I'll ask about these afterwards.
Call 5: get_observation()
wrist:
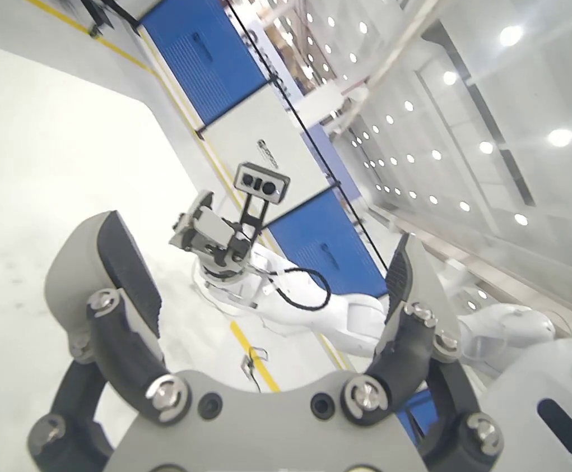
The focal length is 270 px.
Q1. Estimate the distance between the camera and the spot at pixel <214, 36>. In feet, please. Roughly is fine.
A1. 9 ft

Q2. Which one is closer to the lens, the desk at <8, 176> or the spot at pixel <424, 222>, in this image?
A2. the desk at <8, 176>

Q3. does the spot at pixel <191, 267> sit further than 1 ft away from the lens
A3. yep

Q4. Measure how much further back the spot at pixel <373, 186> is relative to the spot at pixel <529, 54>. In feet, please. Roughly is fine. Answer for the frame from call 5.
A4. 9 ft

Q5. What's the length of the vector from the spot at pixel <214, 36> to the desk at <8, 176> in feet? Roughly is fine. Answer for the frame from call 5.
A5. 11 ft

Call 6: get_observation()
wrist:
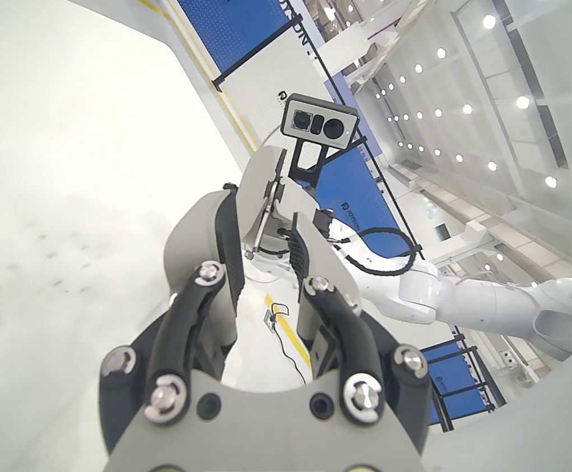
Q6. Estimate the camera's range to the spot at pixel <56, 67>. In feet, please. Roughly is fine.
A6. 1 ft

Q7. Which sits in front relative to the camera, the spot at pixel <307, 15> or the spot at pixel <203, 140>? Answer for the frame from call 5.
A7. the spot at pixel <203, 140>

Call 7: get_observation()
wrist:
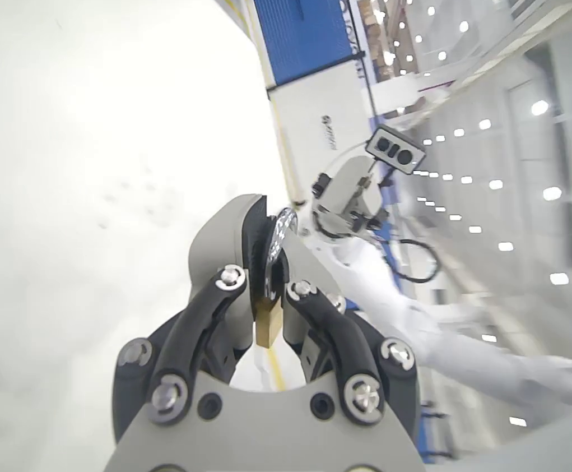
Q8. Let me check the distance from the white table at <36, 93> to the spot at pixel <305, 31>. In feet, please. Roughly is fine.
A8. 11 ft

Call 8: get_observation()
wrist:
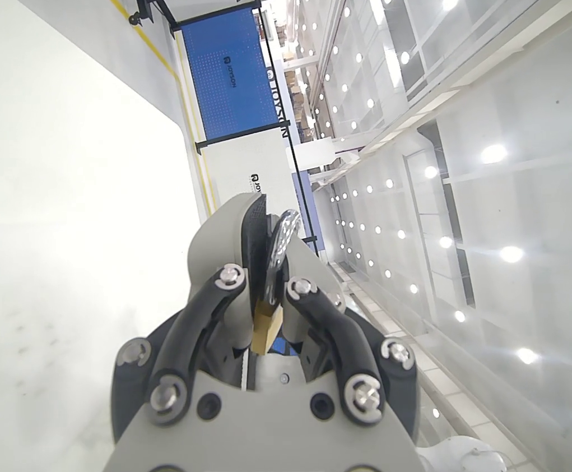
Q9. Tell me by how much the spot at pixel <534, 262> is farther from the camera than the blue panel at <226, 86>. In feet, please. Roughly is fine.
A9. 7 ft

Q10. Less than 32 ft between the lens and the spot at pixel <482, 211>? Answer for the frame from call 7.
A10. yep

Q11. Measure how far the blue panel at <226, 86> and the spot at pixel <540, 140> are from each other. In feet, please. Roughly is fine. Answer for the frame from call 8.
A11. 19 ft

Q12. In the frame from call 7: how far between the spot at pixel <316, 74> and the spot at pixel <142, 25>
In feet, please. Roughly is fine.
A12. 10 ft

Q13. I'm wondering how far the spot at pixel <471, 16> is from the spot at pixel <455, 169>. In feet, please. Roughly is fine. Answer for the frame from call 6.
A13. 12 ft

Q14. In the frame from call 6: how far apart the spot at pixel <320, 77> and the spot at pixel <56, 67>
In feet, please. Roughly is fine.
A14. 10 ft

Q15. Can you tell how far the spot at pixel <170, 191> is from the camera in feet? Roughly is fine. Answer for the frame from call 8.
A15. 2 ft

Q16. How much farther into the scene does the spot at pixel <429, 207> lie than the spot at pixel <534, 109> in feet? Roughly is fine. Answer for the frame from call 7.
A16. 8 ft

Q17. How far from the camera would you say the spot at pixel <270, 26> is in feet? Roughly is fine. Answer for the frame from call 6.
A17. 8 ft

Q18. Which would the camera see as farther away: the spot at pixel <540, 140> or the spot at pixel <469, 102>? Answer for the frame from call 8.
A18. the spot at pixel <469, 102>

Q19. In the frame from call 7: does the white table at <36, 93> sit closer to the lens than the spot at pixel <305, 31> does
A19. yep

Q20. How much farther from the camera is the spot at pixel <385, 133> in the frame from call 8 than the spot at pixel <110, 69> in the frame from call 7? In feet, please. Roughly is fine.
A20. 22 ft

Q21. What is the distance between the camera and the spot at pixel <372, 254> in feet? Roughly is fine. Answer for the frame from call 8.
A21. 32 ft

